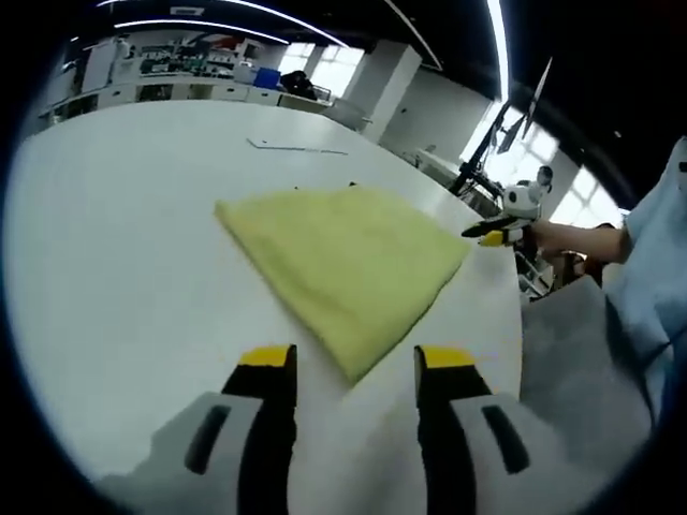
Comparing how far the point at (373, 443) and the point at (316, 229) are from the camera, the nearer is the point at (373, 443).
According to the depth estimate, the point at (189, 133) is 0.32 m from the camera.
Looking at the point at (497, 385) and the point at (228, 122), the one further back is the point at (228, 122).
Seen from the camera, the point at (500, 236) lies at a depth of 0.35 m.
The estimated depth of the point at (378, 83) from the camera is 3.45 m.
